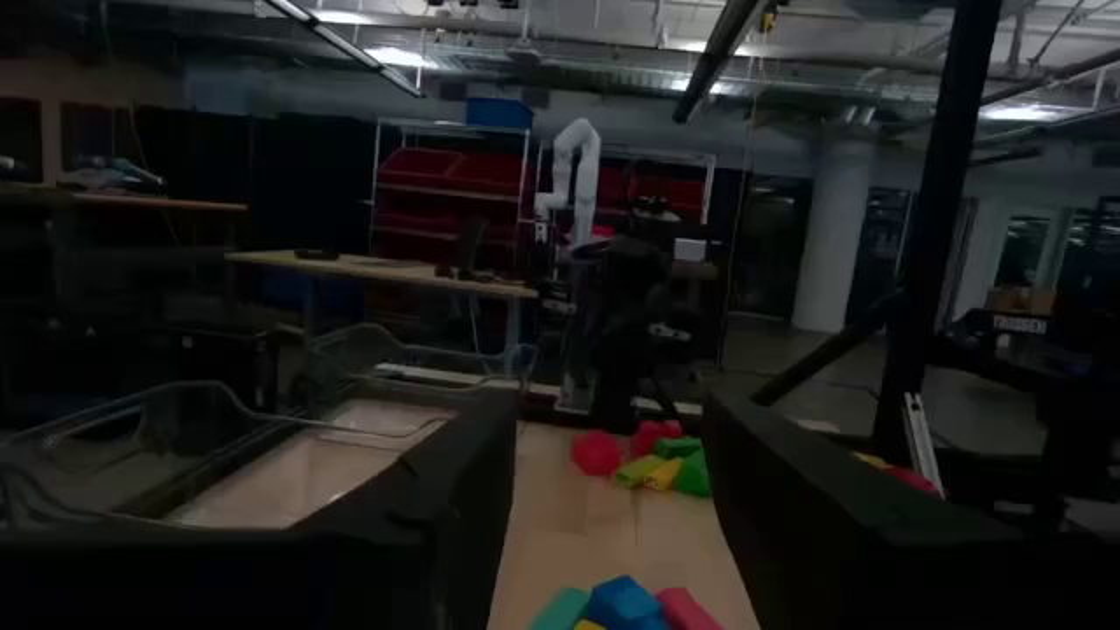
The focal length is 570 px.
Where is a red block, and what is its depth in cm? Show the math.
Position in the image: (597, 452)
Opposite edges: (580, 436), (613, 470)
Span in pixels = sqrt((613 - 580)**2 + (470 - 436)**2) = 47 px
True span ~ 5.5 cm
Depth = focal length * true span / span in pixels = 570 * 5.5 / 47 = 66.7 cm
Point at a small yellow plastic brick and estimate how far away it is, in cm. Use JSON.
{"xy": [658, 480], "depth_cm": 61.4}
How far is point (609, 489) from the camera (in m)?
0.60
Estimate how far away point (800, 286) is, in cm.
431.0
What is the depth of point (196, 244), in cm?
348.2
